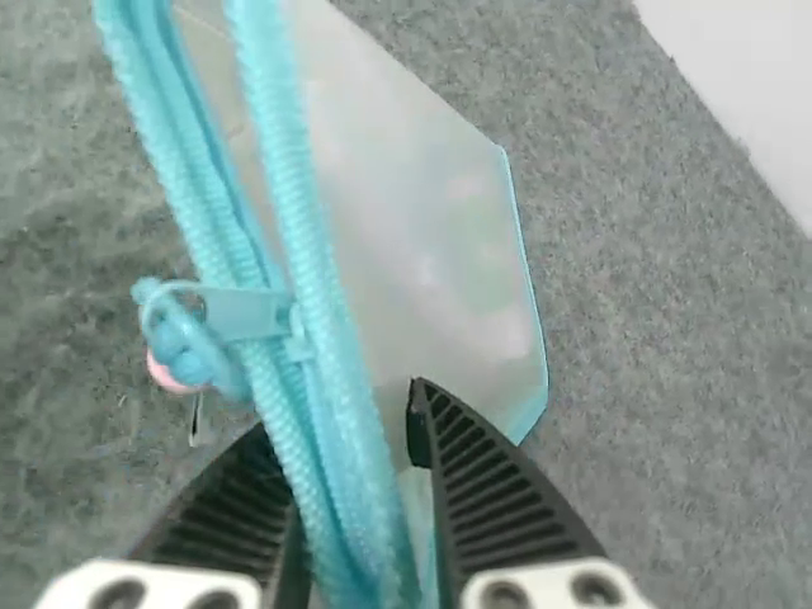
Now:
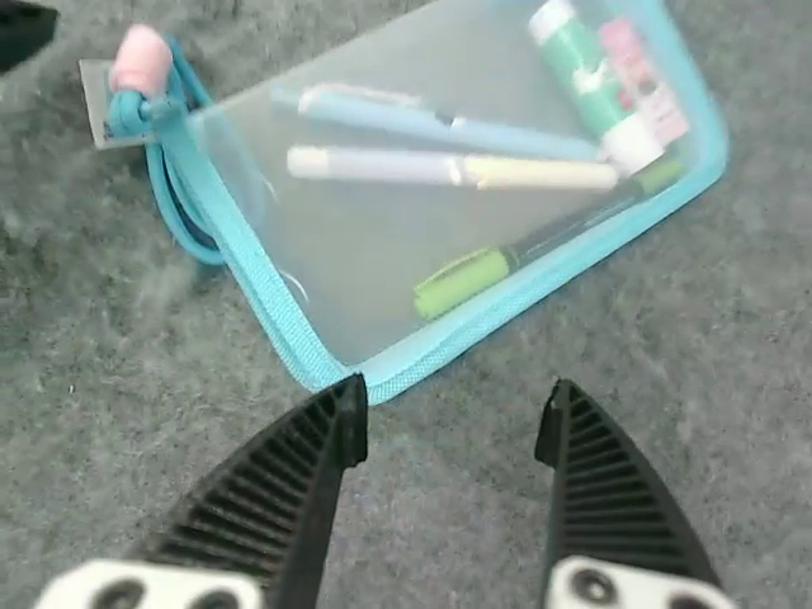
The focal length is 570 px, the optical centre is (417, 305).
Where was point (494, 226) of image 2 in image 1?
hidden
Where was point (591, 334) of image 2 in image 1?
hidden
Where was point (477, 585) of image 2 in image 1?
out of view
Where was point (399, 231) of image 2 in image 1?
hidden
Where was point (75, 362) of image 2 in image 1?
out of view
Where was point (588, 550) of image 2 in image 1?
on the gripper
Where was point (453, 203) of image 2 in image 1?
hidden
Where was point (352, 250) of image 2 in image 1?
hidden
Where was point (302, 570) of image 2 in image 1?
on the gripper
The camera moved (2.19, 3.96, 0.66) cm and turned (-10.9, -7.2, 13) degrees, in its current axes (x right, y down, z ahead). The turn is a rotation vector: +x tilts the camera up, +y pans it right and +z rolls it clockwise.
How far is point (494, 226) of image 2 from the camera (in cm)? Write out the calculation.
In image 1: hidden, so can't triangulate
Estimated depth ≈ 25.0 cm
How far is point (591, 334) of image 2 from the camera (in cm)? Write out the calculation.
In image 1: hidden, so can't triangulate
Estimated depth ≈ 25.1 cm
